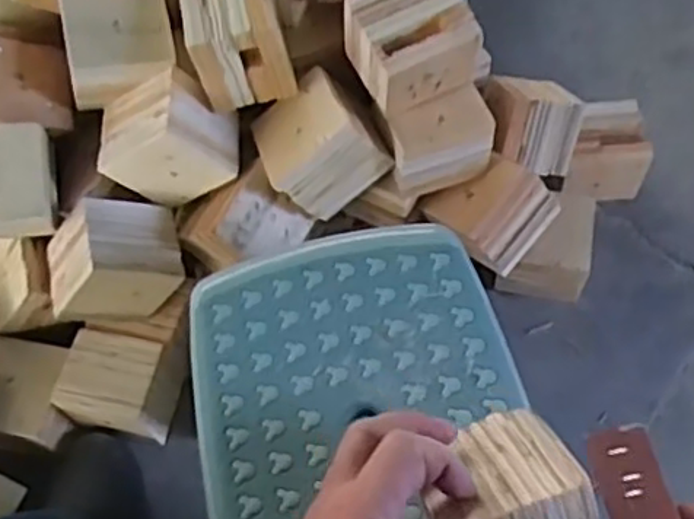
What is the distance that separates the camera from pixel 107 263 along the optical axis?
2.681 ft

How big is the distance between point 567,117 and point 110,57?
481 mm

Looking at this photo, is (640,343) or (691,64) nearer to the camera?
(640,343)

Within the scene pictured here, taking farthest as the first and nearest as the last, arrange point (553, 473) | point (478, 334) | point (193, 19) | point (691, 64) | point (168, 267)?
point (691, 64) → point (168, 267) → point (193, 19) → point (478, 334) → point (553, 473)

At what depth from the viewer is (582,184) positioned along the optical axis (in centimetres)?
96.6

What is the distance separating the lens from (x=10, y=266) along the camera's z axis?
906 mm

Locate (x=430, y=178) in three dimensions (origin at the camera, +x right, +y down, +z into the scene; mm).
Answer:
(81, -78, 824)

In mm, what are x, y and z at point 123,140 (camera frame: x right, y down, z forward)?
(-212, -113, 813)

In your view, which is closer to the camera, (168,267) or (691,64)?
(168,267)

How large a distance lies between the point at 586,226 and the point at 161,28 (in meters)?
0.480

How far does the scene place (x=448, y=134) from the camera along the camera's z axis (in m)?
0.804

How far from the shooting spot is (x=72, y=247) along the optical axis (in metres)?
0.840

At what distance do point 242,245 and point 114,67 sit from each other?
0.209m

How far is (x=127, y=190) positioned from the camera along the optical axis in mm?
860

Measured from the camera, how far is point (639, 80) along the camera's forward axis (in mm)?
1116

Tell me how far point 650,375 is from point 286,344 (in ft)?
1.542

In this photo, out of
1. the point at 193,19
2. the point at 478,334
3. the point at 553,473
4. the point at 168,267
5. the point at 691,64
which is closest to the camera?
the point at 553,473

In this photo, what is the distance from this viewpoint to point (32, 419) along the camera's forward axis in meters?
0.876

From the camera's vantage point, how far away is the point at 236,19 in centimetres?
76.1

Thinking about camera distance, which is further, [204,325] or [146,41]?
[146,41]

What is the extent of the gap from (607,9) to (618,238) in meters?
0.378

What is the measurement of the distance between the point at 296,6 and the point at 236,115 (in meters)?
0.139

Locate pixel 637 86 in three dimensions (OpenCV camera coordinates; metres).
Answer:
(0.379, -0.225, 1.111)
